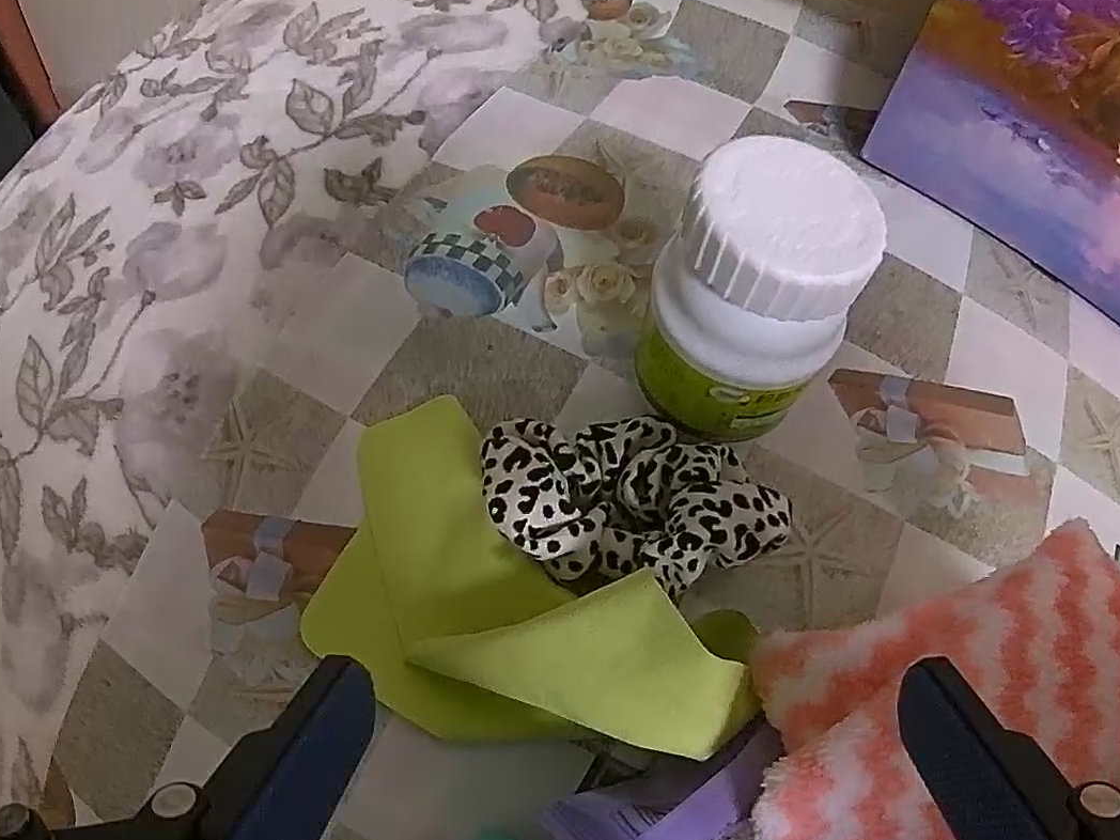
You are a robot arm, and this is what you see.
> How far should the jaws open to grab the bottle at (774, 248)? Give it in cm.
5.3 cm
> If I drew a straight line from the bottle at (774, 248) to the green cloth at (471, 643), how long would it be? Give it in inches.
5.1 in
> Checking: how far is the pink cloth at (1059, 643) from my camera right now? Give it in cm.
13.6 cm
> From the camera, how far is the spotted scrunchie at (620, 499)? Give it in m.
0.199 m
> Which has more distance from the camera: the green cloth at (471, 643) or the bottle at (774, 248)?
the green cloth
